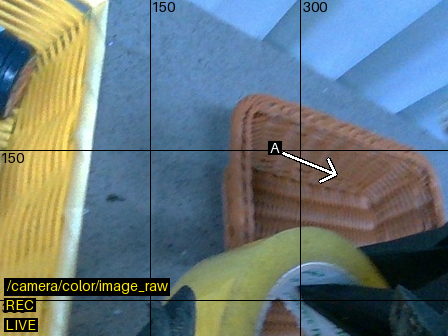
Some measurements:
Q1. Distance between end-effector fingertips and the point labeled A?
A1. Approximately 33.0 cm.

